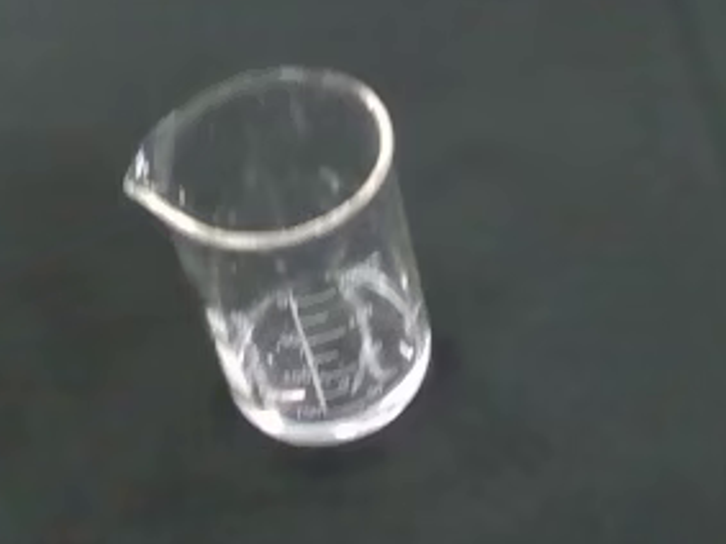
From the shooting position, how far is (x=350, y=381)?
45.7cm

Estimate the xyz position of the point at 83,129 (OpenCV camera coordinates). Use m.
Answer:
(-0.103, -0.053, 0.589)

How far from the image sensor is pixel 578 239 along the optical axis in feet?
1.685

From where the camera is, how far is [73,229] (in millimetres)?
555

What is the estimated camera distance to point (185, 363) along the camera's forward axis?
0.506 m

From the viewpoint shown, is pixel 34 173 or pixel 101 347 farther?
pixel 34 173

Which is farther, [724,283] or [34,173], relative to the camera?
[34,173]

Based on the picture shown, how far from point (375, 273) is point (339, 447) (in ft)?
0.219

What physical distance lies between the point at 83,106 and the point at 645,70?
211mm

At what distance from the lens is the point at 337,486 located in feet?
1.528

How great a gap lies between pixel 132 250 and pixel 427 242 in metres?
0.102

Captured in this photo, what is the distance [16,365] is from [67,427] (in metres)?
0.034

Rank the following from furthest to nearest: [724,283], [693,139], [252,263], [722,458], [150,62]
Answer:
[150,62], [693,139], [724,283], [722,458], [252,263]

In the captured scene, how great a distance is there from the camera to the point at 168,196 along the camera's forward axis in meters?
0.439

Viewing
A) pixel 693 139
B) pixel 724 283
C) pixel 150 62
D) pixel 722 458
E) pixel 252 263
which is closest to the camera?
pixel 252 263

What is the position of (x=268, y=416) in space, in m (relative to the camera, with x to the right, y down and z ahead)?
(-0.028, 0.043, 0.470)

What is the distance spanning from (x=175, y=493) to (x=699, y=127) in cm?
21.8

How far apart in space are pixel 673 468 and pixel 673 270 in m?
0.075

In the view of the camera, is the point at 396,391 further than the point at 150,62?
No

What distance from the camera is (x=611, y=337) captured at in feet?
1.594

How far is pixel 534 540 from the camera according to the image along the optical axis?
1.455 feet

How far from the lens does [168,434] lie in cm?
48.9

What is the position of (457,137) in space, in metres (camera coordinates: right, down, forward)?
(0.034, -0.048, 0.555)
